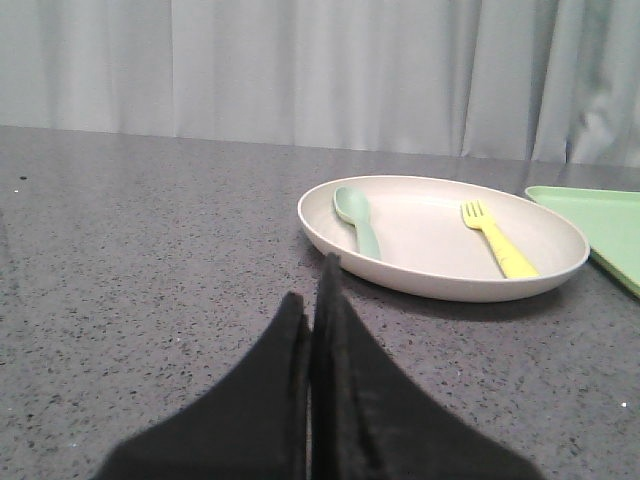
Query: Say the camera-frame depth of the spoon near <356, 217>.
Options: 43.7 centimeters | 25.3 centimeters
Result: 43.7 centimeters
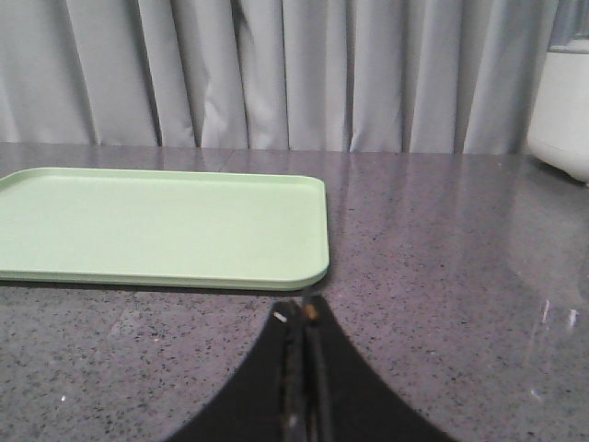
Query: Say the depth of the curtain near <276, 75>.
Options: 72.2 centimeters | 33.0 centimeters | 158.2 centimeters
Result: 72.2 centimeters
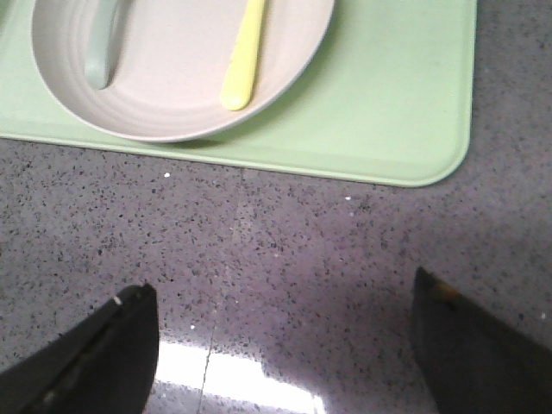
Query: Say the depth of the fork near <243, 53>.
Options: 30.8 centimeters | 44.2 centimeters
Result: 30.8 centimeters
